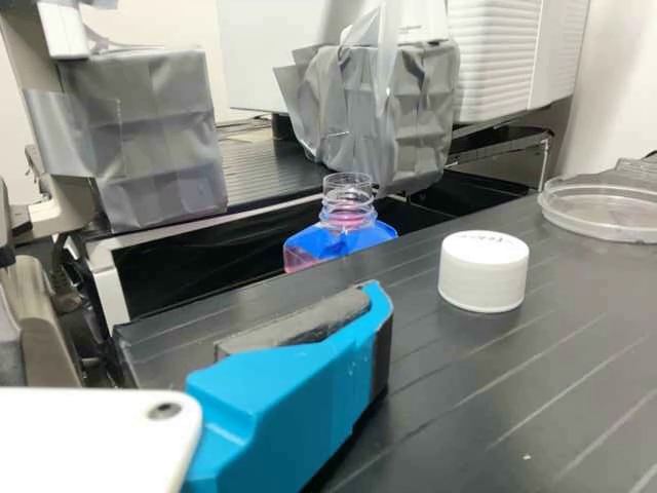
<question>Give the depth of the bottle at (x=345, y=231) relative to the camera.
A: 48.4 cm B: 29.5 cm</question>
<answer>B: 29.5 cm</answer>
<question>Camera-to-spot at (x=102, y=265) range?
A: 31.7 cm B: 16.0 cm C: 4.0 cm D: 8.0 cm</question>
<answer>A: 31.7 cm</answer>
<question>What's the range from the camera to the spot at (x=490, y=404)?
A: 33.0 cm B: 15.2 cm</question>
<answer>B: 15.2 cm</answer>
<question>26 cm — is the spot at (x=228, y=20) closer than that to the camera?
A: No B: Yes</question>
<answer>A: No</answer>
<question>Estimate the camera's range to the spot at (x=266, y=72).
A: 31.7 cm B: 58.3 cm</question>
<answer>B: 58.3 cm</answer>
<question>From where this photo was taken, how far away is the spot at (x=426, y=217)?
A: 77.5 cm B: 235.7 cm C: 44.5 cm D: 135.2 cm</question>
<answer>A: 77.5 cm</answer>
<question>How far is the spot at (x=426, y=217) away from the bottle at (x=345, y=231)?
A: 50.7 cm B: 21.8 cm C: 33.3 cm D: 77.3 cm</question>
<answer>A: 50.7 cm</answer>
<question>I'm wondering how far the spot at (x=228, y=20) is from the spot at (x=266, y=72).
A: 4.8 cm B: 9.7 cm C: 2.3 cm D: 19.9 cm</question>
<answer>B: 9.7 cm</answer>
